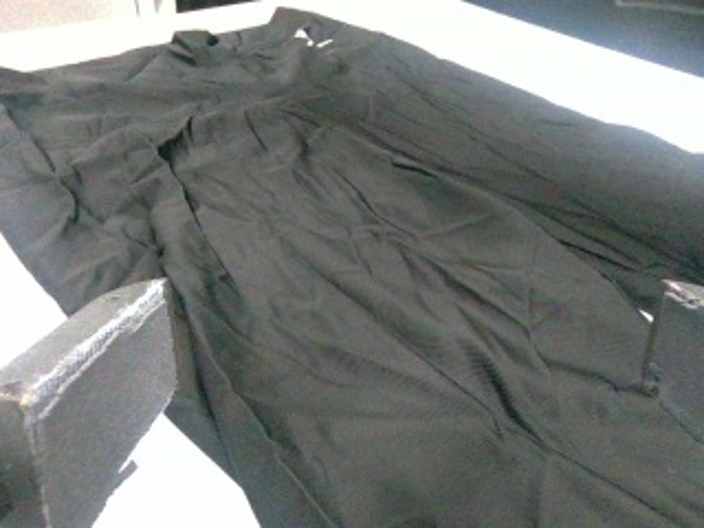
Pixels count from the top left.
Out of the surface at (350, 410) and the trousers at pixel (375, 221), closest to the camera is the surface at (350, 410).
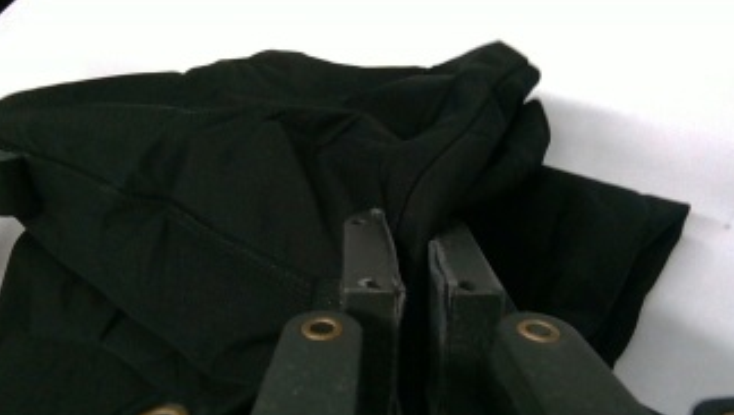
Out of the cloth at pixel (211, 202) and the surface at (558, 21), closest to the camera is the cloth at pixel (211, 202).
